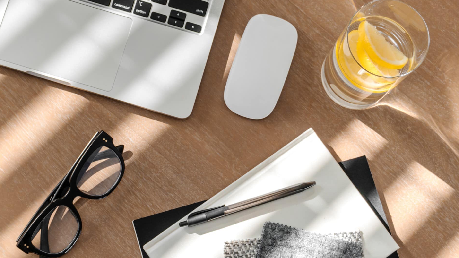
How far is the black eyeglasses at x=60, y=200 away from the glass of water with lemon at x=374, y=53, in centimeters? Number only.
34.5
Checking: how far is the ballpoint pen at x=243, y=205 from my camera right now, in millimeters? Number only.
528
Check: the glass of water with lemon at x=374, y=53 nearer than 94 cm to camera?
Yes
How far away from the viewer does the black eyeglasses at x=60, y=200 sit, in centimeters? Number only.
53.2
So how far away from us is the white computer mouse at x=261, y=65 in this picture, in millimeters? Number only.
539
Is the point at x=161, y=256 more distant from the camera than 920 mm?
No
